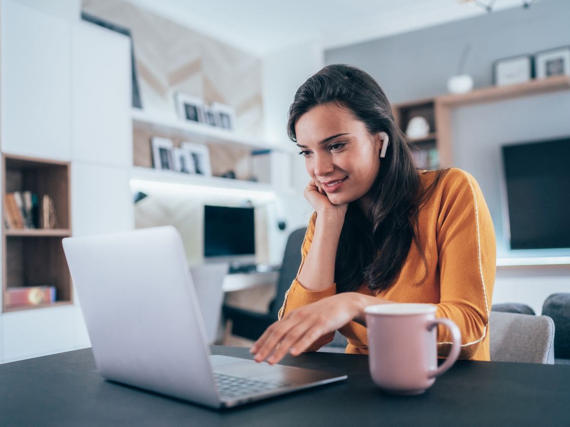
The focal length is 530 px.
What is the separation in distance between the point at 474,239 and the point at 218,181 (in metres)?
3.41

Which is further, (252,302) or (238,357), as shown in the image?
(252,302)

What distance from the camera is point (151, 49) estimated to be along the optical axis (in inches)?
167

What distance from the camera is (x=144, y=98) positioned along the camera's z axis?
4.16 m

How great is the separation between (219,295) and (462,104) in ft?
9.30

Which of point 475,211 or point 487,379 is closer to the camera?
point 487,379

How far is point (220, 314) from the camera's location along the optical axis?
13.3 feet

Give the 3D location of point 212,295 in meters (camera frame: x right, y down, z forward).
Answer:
(-0.42, 0.48, 3.05)

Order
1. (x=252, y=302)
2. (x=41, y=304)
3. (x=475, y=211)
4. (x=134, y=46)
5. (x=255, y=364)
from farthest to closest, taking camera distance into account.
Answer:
(x=252, y=302) → (x=134, y=46) → (x=41, y=304) → (x=475, y=211) → (x=255, y=364)

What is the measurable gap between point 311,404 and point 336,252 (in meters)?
0.68

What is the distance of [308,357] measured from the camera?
89 centimetres

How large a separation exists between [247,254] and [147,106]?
4.76 ft

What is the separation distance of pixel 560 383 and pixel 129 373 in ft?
1.79

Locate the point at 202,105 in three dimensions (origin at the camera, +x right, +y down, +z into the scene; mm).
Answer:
(-691, -904, 4440)

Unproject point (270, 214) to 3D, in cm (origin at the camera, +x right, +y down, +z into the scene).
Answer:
(-14, 1, 519)

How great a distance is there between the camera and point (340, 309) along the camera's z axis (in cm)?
72

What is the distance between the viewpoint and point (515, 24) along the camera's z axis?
4.35 meters

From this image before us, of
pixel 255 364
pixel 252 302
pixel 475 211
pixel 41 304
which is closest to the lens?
pixel 255 364

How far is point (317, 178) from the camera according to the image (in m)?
1.24

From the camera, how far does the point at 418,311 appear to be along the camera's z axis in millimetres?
605

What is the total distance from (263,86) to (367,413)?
5.09 m

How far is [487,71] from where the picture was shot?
4.47m

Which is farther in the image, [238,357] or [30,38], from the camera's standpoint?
[30,38]
